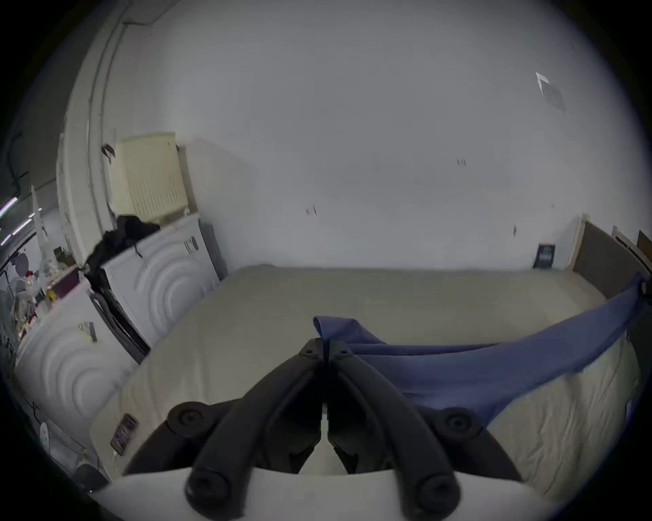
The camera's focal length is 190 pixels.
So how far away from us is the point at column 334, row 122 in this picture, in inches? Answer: 24.7 in
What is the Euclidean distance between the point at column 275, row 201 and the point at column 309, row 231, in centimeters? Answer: 21.1 cm
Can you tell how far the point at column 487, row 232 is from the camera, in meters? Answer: 0.662 m
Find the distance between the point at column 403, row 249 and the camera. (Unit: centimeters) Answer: 80.6 cm
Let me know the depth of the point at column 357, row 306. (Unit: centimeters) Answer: 62.8 cm
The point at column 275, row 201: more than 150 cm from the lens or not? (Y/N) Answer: N
